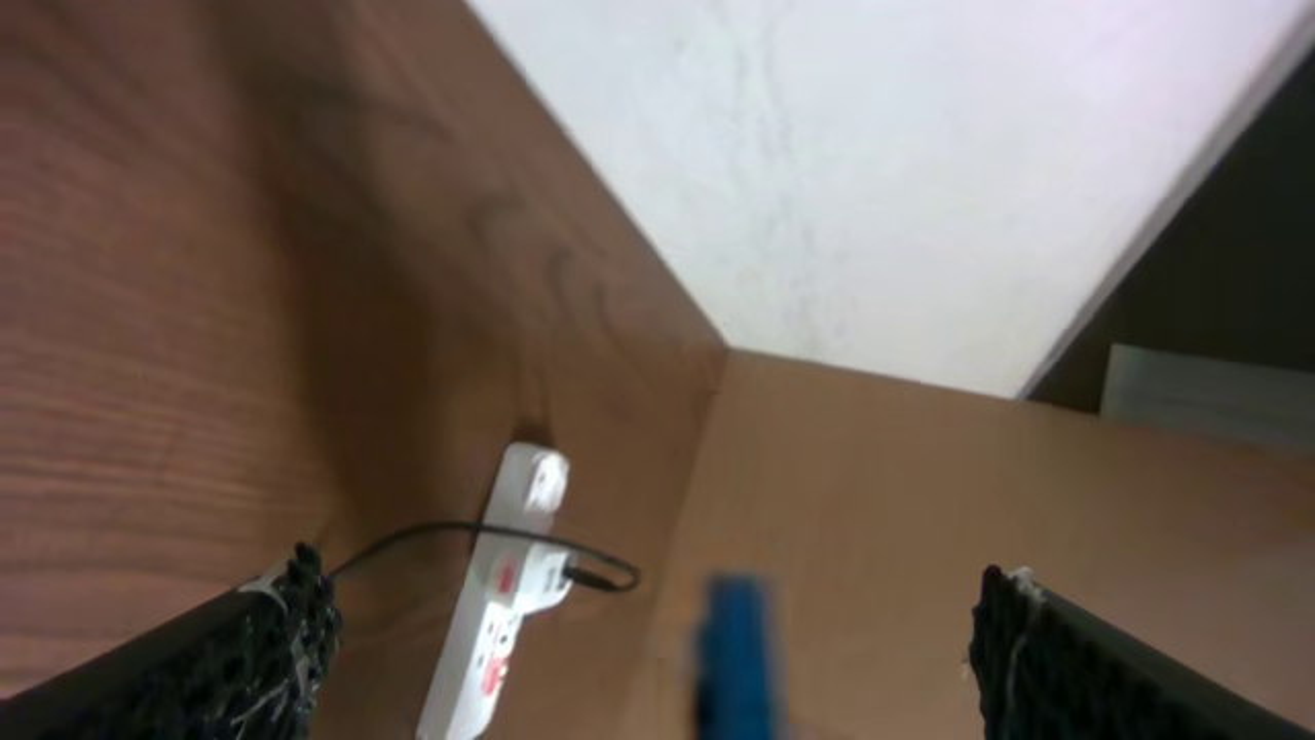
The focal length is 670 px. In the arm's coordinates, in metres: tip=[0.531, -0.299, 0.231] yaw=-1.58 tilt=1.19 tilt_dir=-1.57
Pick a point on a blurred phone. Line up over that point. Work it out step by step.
Blurred phone: at (734, 648)
Going straight down, the gripper lands: left of the picture
Offset right in the picture ≈ -0.011 m (as if seen from straight overhead; perspective puts the point's pixel right of the landing spot)
Offset up in the picture ≈ 0.010 m
Picture right, in the arm's axes = (cos(yaw), sin(yaw)) = (cos(-1.58), sin(-1.58)) = (-0.009, -1.000)
Picture up, in the arm's axes = (-sin(yaw), cos(yaw)) = (1.000, -0.009)
Move = offset right × picture right + offset up × picture up = -0.011 × (-0.009, -1.000) + 0.010 × (1.000, -0.009) = (0.010, 0.011) m
Target = tip + move = (0.531, -0.299) + (0.010, 0.011) = (0.541, -0.288) m
Distance to move = √(0.010² + 0.011²) = 0.015 m
Already lined up (within 0.02 m)? 0.015 < 0.02, so yes
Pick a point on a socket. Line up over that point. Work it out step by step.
Socket: at (504, 599)
Going straight down, the gripper lands: left of the picture
Offset right in the picture ≈ 0.194 m
Offset up in the picture ≈ -0.246 m
Picture right, in the arm's axes = (cos(yaw), sin(yaw)) = (cos(-1.58), sin(-1.58)) = (-0.009, -1.000)
Picture up, in the arm's axes = (-sin(yaw), cos(yaw)) = (1.000, -0.009)
Move = offset right × picture right + offset up × picture up = 0.194 × (-0.009, -1.000) + (-0.246) × (1.000, -0.009) = (-0.248, -0.192) m
Target = tip + move = (0.531, -0.299) + (-0.248, -0.192) = (0.283, -0.491) m
Distance to move = √((-0.248)² + (-0.192)²) = 0.314 m
Already lined up (within 0.02 m)? 0.314 ≥ 0.02, so no
